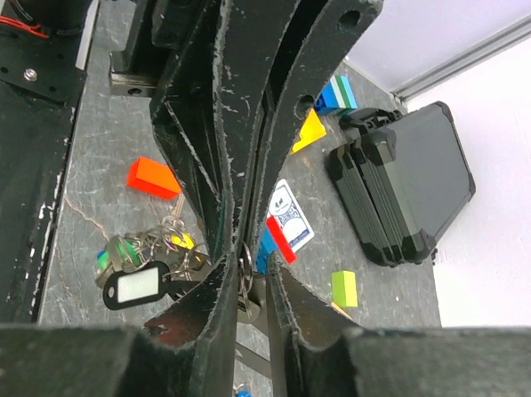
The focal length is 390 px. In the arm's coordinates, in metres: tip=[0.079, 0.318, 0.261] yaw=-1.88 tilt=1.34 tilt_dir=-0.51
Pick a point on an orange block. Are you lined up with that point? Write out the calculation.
Orange block: pixel (151, 178)
Where the gripper would land if lowered straight down: (66, 317)
Offset right in the image ≈ 0.051 m
Offset up in the image ≈ 0.141 m
Image right, in the arm's axes = (cos(yaw), sin(yaw)) = (cos(-1.88), sin(-1.88)) = (-0.304, -0.953)
Image up, in the arm's axes = (-sin(yaw), cos(yaw)) = (0.953, -0.304)
Move = offset right * image right + offset up * image up = 0.051 * (-0.304, -0.953) + 0.141 * (0.953, -0.304) = (0.119, -0.091) m
Goal = tip + move = (0.079, 0.318) + (0.119, -0.091) = (0.198, 0.227) m
Distance to move = sqrt(0.119^2 + (-0.091)^2) = 0.150 m
Lined up (within 0.02 m)? 0.150 >= 0.02, so no
